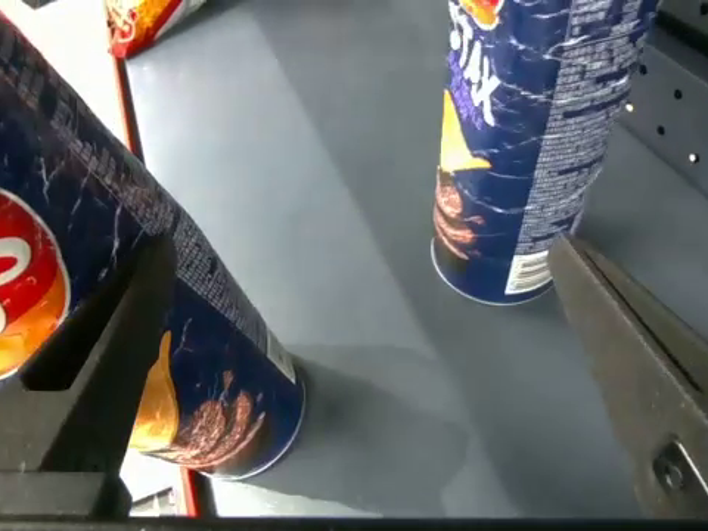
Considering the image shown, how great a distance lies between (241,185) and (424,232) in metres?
0.129

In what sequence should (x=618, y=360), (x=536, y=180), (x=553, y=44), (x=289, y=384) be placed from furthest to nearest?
(x=289, y=384) → (x=536, y=180) → (x=553, y=44) → (x=618, y=360)

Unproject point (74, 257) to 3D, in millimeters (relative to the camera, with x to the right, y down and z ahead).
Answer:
(-60, -2, 100)

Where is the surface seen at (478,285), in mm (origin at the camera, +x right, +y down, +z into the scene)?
(59, 10, 237)

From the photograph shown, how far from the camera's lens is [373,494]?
0.696ft

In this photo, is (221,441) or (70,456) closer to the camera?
(70,456)

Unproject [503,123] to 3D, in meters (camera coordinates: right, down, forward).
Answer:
(0.047, -0.045, 0.155)

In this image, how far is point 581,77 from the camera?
13.7 cm

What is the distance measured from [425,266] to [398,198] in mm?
56

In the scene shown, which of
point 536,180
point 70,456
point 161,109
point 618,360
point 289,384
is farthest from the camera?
point 161,109

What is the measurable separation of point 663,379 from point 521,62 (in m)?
0.094

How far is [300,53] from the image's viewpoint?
15.67 inches

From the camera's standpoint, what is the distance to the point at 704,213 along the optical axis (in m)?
0.267

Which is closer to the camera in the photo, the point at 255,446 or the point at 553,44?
the point at 553,44

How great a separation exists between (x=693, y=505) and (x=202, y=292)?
0.122 meters

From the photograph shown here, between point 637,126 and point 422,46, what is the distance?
0.171 meters

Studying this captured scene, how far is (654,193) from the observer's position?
279mm

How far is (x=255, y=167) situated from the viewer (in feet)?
1.090

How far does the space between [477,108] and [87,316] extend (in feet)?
0.434

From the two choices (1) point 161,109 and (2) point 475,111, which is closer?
(2) point 475,111

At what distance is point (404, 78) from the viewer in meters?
0.368

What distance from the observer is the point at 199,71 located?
398 millimetres

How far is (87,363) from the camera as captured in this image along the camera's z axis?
0.265 ft
